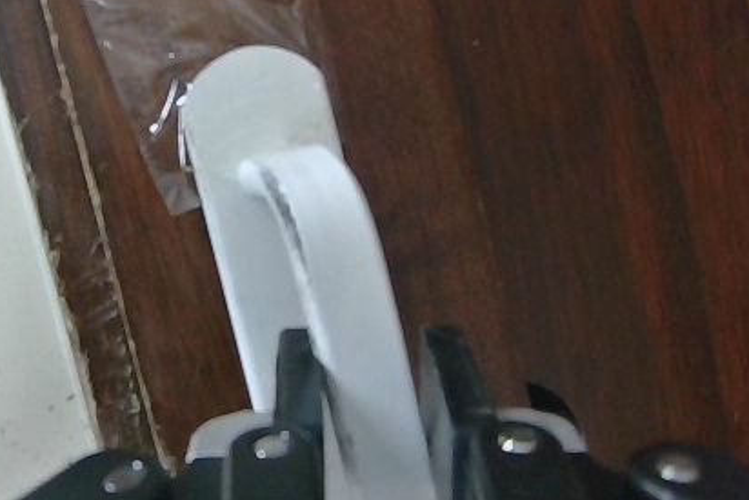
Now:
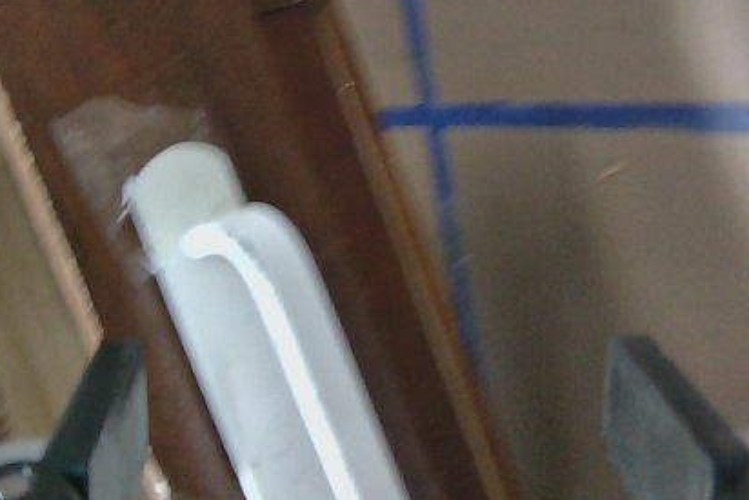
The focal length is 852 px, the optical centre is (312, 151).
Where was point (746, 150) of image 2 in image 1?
out of view
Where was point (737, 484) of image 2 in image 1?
on the gripper
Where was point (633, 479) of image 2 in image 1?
on the gripper
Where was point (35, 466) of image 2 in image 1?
on the gripper
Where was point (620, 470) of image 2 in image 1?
on the gripper
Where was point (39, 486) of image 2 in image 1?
on the gripper
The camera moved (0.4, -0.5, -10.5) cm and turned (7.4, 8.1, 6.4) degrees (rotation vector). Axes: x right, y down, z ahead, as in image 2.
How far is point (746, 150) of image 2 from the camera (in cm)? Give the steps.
In image 1: out of view, so can't triangulate
Depth by eye: about 26.8 cm
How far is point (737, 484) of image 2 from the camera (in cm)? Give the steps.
In image 1: it moves with the camera, so can't triangulate
Depth by eye: about 10.6 cm
